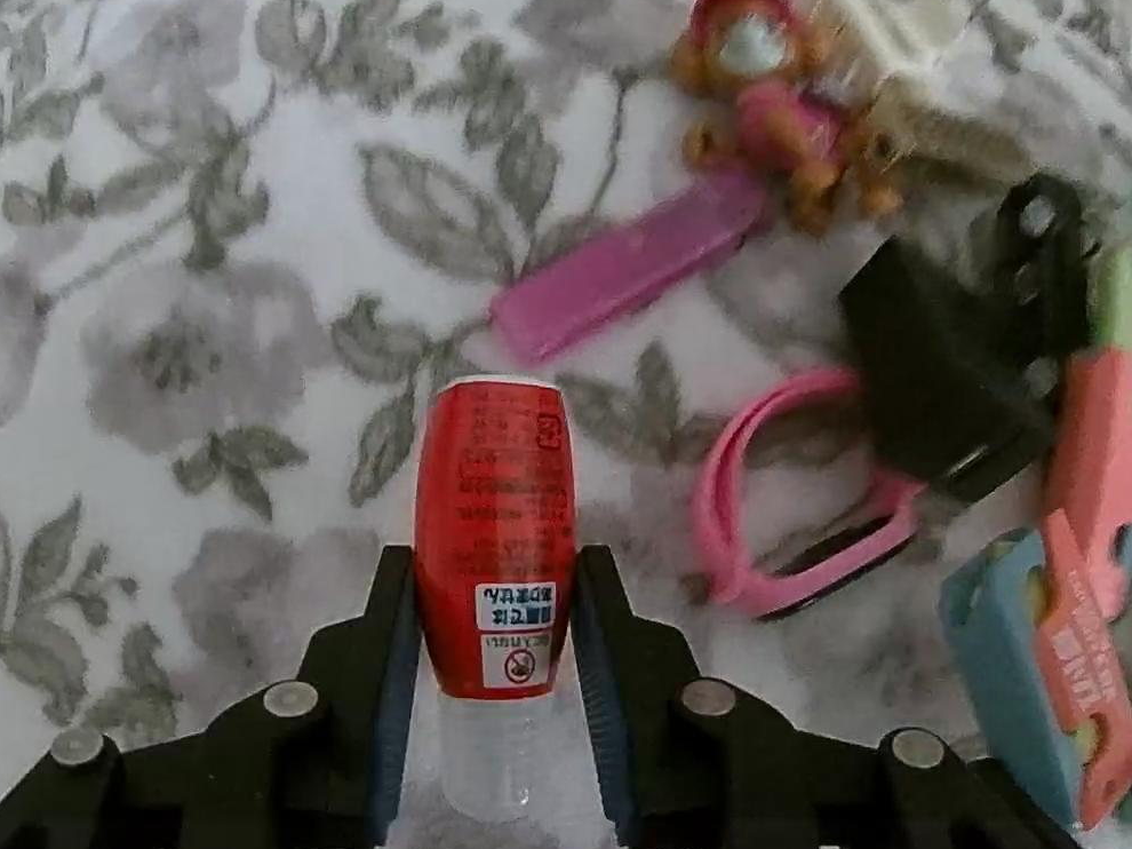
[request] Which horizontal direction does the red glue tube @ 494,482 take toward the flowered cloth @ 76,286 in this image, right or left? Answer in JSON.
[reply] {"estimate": "left"}
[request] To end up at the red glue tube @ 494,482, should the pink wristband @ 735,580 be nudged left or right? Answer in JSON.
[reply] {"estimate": "left"}
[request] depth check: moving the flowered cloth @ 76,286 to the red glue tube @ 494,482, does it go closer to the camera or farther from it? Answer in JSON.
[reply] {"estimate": "closer"}
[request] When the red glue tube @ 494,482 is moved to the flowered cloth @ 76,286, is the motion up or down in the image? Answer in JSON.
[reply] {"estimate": "up"}
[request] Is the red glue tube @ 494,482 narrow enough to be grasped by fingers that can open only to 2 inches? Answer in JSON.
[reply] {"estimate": true}
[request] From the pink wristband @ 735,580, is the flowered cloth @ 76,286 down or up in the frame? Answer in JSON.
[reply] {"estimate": "up"}
